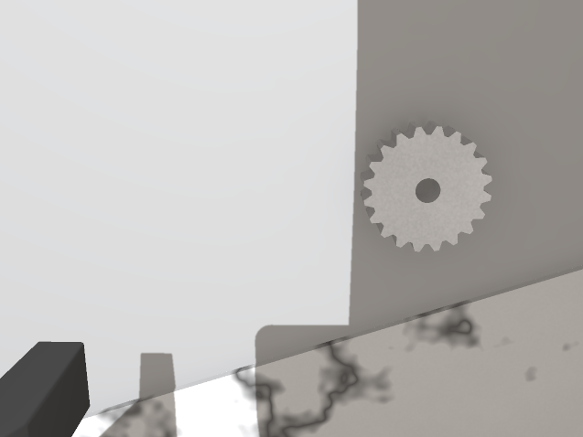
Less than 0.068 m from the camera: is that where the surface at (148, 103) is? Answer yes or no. No.
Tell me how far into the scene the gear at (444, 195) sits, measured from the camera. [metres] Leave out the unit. 0.166
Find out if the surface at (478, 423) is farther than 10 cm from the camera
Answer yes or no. Yes.
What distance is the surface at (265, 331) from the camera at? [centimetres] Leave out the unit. 18.8
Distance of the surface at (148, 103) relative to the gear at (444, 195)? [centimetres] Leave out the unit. 7.9
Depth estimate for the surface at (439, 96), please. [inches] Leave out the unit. 6.6
